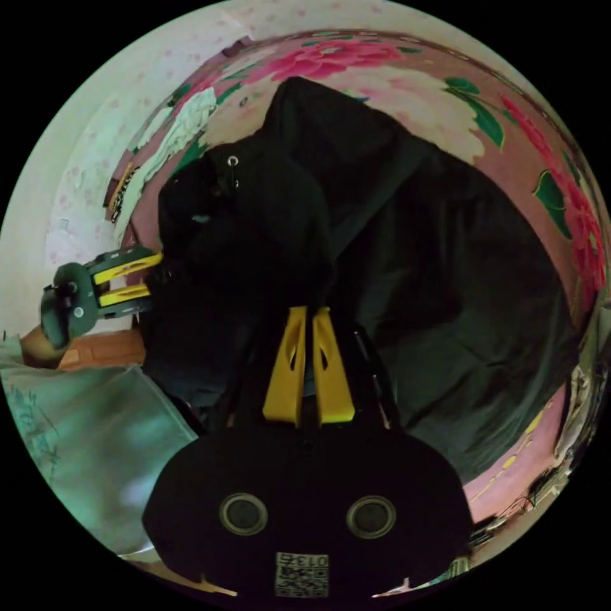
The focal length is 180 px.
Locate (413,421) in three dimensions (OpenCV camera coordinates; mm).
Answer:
(152, 159, 199)

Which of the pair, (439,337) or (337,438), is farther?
(439,337)

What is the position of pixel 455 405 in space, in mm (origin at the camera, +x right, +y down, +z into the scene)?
(211, 135, 178)

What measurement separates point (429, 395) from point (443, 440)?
104 mm

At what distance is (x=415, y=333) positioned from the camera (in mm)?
189

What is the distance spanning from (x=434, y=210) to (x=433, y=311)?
13.4 centimetres

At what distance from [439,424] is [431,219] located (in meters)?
0.288

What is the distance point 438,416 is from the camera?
0.610 ft

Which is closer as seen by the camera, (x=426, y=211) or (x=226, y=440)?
(x=226, y=440)

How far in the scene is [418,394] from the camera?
193 millimetres

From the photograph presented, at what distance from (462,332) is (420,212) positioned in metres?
0.164

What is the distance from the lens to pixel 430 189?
176mm

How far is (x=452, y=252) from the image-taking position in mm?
171

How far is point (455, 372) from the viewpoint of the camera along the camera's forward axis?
0.177 meters

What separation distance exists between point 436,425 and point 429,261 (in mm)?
233

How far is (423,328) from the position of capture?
18.6cm

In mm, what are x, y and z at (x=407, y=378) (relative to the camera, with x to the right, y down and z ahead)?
(126, 86, 195)

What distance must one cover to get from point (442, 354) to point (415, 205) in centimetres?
19.7

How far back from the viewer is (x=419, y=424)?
0.196 metres

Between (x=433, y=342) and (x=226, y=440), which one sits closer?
(x=226, y=440)

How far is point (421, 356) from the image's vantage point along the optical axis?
0.622 feet
